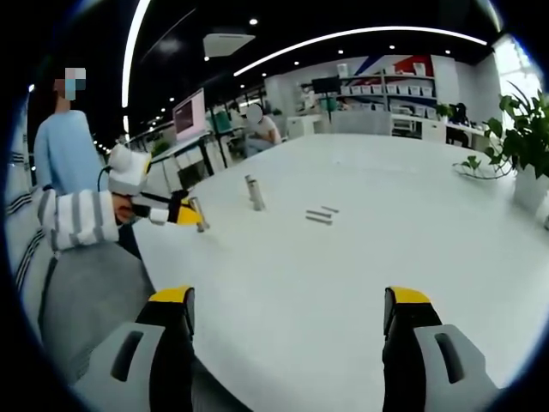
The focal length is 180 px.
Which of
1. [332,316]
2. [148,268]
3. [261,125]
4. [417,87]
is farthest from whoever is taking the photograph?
[417,87]

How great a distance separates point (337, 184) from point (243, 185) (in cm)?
27.9

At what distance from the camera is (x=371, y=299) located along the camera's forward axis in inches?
6.62

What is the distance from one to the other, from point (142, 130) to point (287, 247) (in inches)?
228.09

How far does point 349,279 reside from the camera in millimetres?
201

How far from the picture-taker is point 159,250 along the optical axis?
32.4 centimetres

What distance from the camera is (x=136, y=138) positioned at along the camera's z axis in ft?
11.78

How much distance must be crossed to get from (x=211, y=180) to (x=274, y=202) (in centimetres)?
38.2

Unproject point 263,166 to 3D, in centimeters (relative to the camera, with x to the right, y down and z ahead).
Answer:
(-7.7, -16.0, 67.3)

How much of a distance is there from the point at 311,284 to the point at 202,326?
0.15 m

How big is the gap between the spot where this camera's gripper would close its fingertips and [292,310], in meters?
0.08

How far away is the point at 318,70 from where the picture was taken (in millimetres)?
4326

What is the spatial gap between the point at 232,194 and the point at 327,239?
0.33 meters

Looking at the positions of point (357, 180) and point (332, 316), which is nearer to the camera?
point (332, 316)

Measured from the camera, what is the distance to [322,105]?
3659 mm

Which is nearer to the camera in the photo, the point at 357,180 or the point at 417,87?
the point at 357,180

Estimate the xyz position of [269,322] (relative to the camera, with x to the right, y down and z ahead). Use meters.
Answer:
(-0.016, 0.124, 0.171)

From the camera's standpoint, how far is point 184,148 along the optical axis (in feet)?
2.32

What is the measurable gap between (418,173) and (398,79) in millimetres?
5084

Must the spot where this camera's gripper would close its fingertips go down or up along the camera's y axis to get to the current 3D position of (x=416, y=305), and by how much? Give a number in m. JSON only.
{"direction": "up", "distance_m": 0.024}

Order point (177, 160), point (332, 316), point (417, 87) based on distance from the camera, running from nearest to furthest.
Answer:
point (332, 316)
point (177, 160)
point (417, 87)

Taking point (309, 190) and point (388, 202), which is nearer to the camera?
point (388, 202)

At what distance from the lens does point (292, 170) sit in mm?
577

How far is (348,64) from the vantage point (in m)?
3.83

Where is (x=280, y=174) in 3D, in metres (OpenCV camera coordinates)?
(-0.010, -0.108, 0.566)

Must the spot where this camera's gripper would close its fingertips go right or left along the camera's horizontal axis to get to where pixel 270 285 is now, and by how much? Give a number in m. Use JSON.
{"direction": "left", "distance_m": 0.021}

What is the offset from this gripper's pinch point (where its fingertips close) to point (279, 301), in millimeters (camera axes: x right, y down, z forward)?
(-10, 47, 69)
